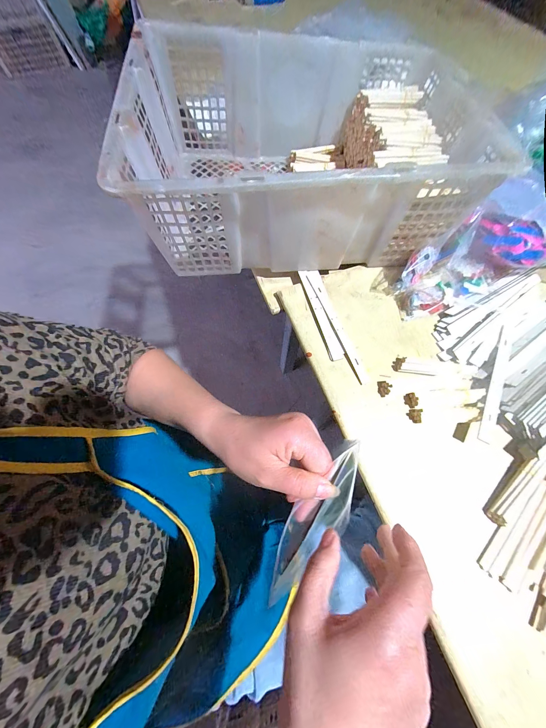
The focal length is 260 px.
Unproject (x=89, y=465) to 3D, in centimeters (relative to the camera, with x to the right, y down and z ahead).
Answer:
(-14.6, 8.1, 20.9)

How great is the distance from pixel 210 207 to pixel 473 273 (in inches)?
16.22

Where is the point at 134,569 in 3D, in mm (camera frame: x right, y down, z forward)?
(-114, 170, 217)

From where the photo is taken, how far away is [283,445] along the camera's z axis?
223 millimetres

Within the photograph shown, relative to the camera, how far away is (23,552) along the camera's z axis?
15.2cm

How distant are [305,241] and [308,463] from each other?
31.3cm

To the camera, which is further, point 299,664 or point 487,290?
point 487,290

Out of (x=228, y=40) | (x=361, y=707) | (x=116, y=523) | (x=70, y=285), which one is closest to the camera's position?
(x=361, y=707)

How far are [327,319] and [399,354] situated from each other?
11.8 cm

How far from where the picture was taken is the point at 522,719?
0.244m

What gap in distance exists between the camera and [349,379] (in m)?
0.374

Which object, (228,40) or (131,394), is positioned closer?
(131,394)

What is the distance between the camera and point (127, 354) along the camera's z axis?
1.049 ft

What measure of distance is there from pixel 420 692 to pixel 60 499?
0.252 metres

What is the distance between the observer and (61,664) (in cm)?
15.4

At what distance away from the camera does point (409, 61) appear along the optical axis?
46.2 centimetres

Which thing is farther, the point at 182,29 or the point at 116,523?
the point at 182,29

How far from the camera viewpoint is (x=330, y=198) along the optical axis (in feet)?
1.008

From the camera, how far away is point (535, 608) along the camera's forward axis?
0.273 m

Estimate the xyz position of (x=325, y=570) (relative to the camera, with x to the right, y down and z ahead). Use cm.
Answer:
(3.9, 15.2, 19.2)

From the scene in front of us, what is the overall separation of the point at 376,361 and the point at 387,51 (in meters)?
0.532

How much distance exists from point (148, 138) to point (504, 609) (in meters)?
0.713

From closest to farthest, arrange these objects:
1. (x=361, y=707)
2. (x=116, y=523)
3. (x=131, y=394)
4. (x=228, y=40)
(x=361, y=707) < (x=116, y=523) < (x=131, y=394) < (x=228, y=40)
